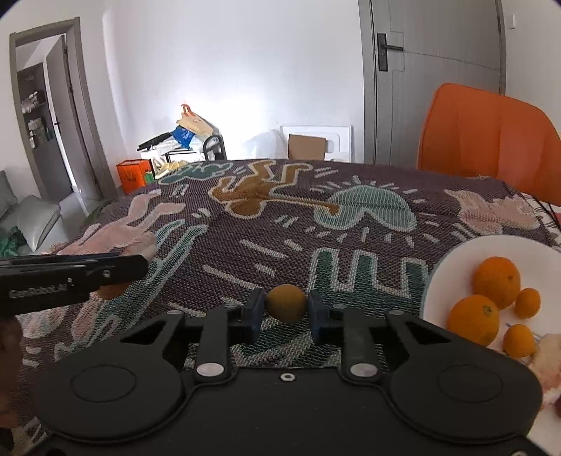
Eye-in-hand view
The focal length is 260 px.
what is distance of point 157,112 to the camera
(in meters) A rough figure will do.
1.86 meters.

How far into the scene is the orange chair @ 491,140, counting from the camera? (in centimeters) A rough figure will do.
49 centimeters.

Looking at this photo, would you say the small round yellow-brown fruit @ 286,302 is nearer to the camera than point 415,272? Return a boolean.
True

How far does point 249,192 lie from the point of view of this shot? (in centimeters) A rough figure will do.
35 centimeters.

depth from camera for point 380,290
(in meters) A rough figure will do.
0.19 meters.

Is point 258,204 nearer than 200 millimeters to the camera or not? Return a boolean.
False

